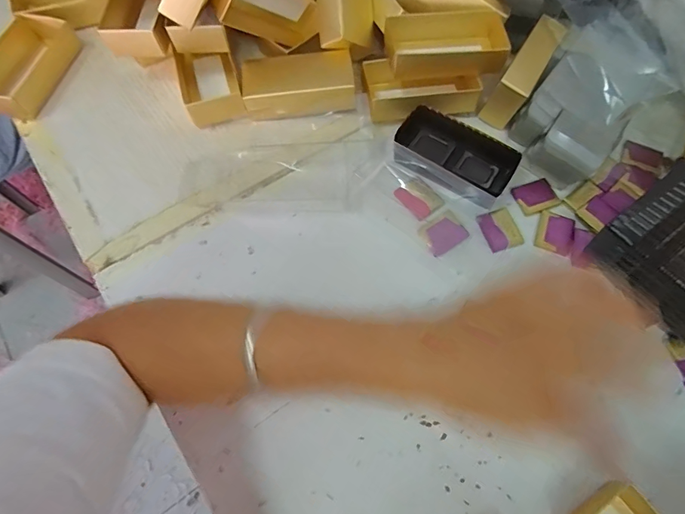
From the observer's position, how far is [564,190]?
0.40m

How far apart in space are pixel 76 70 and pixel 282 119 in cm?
25.1

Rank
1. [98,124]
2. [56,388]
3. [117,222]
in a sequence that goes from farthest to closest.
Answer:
[98,124], [117,222], [56,388]

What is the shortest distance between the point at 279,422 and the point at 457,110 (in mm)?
349

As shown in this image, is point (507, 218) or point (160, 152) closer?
point (507, 218)

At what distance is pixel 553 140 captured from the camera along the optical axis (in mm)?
373

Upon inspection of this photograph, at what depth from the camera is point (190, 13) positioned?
1.304 ft

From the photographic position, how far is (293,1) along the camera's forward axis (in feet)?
1.51

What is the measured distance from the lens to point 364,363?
24.5cm

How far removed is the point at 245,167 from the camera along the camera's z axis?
0.43 metres

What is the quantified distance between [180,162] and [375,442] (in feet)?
1.07

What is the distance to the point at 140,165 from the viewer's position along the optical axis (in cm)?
43.3

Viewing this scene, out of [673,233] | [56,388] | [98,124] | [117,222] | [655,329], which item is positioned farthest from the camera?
[98,124]

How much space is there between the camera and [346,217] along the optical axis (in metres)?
0.40

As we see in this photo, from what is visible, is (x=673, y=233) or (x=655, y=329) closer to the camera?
(x=673, y=233)

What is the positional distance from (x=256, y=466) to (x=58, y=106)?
42.9 centimetres

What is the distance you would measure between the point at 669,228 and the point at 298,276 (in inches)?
12.08

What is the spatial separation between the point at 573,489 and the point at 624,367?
0.11 metres

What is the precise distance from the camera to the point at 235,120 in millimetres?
446

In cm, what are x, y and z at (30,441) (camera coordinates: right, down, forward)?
(-14.3, 8.5, 20.2)

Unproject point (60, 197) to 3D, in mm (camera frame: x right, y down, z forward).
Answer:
(-274, -58, 425)

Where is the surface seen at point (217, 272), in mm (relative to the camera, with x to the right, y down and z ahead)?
(-111, 14, 380)
